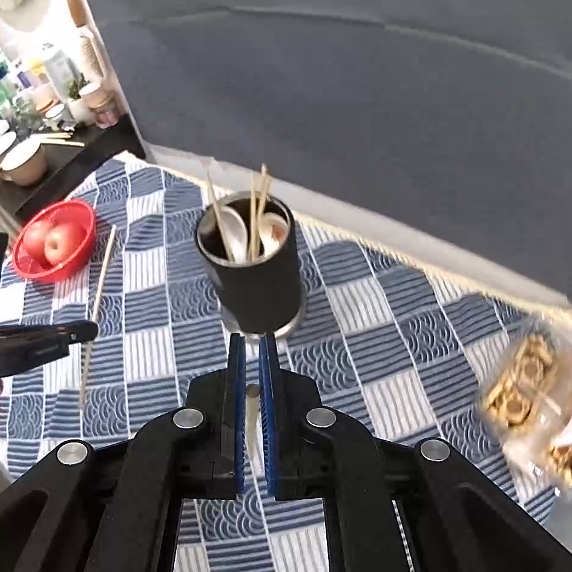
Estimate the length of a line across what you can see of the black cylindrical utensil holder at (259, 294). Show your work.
True size ≈ 9.7 cm
Edge pixels: (210, 278), (298, 262)
Size in the image = √((298 - 210)² + (278 - 262)²) = 89 px
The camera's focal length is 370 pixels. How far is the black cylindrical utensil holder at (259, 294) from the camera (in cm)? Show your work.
Distance = focal length · true size / size in the image = 370 · 9.7 / 89 = 40.3 cm
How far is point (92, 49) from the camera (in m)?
0.656
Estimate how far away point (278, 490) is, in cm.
6.3
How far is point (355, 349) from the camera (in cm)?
44.4
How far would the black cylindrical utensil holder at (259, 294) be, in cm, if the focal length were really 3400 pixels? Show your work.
Distance = focal length · true size / size in the image = 3400 · 9.7 / 89 = 370.6 cm
